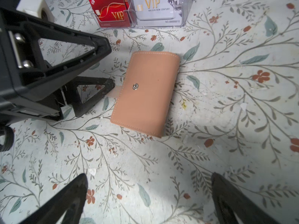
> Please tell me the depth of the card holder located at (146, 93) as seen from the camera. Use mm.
~161 millimeters
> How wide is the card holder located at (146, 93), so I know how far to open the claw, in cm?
~7.1 centimeters
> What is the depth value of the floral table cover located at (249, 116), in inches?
~5.5 inches
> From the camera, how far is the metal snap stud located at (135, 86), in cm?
~16.8 centimeters
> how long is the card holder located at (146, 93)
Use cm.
~10.5 centimeters
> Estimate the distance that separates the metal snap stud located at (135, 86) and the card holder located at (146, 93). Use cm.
~1.9 centimeters
